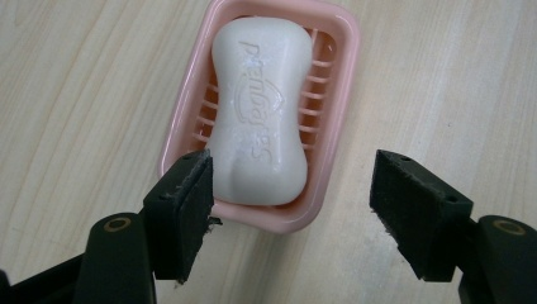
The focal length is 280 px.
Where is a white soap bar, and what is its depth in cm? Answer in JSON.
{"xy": [261, 46], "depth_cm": 12.6}
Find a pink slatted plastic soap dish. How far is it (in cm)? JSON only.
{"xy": [327, 22], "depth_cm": 14.7}
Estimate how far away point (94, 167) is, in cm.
17.2
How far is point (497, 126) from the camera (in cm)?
16.4
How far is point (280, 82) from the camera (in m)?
0.12
